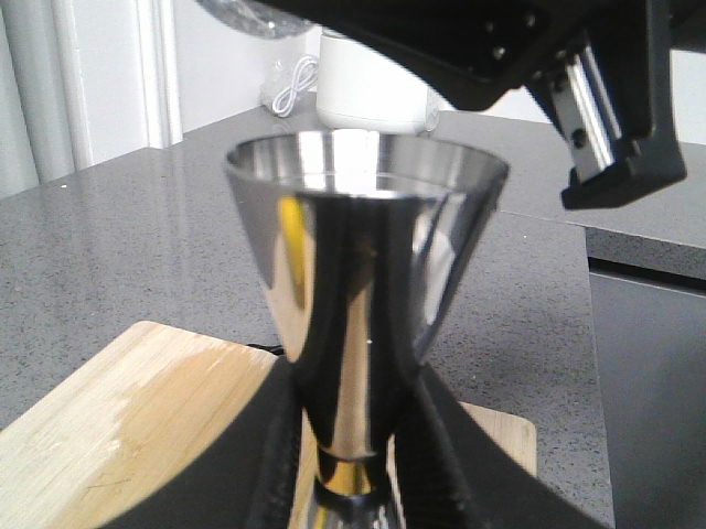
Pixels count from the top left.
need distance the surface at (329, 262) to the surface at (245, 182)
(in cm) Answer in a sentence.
The straight-line distance between the surface at (329, 262) and the surface at (245, 182) is 1.7 cm.
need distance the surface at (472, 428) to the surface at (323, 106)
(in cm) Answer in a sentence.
The straight-line distance between the surface at (472, 428) and the surface at (323, 106) is 88.6 cm.
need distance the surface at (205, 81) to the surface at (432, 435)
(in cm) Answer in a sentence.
The straight-line distance between the surface at (205, 81) and the surface at (432, 435) is 92.5 cm.
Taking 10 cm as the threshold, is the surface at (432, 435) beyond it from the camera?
No.
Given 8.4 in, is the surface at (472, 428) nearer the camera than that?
Yes.
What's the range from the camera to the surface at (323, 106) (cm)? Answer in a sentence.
The surface at (323, 106) appears at a camera distance of 93.0 cm.
